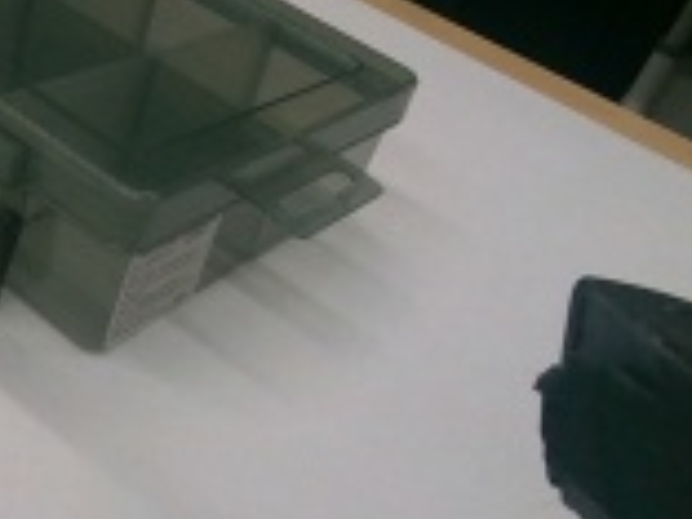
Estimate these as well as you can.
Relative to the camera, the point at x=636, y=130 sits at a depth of 53.1 cm.
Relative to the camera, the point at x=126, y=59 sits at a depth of 24.8 cm.
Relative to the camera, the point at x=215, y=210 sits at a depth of 22.1 cm.
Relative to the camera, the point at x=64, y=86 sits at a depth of 22.9 cm.
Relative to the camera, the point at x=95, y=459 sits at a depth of 19.4 cm.
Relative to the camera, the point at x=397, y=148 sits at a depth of 36.8 cm.
